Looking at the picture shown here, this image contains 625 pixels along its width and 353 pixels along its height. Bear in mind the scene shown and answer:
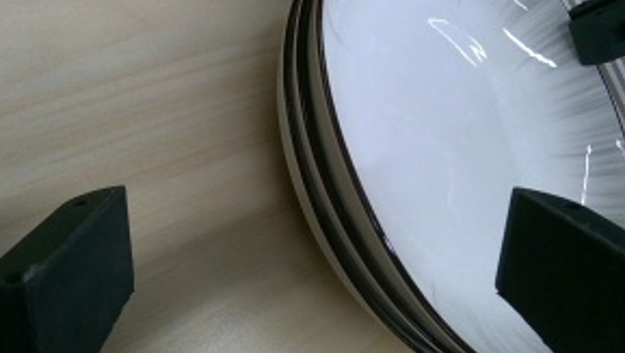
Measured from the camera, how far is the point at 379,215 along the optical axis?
0.574 ft

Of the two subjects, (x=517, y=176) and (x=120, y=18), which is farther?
(x=517, y=176)

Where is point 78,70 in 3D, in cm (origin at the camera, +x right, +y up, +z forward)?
(-7.0, 3.2, 13.5)

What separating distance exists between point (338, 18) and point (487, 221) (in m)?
0.11

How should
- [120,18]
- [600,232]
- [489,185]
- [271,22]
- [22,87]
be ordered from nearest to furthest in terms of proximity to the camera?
[600,232], [22,87], [120,18], [271,22], [489,185]

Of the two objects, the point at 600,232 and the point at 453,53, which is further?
the point at 453,53

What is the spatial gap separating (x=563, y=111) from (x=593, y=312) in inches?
7.14

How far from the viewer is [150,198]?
13.8 centimetres

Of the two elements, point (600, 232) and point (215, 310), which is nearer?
point (600, 232)

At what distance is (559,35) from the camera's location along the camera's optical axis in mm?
234

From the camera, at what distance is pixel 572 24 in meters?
0.23

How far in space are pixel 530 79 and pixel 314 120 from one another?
15.6 cm

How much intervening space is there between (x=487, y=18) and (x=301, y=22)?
12.6 cm

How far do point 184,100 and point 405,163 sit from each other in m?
0.09

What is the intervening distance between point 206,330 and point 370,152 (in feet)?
0.29

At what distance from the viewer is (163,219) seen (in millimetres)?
139

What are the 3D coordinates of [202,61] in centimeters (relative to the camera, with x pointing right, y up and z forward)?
(-3.9, 4.0, 16.1)

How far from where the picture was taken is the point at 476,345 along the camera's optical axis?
0.491 ft

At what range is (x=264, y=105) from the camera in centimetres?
17.3

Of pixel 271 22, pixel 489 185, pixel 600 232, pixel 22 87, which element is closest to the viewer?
pixel 600 232

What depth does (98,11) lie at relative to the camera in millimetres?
144

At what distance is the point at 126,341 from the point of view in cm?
12.4

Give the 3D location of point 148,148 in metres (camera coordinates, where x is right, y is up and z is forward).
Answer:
(-0.051, 0.009, 0.142)
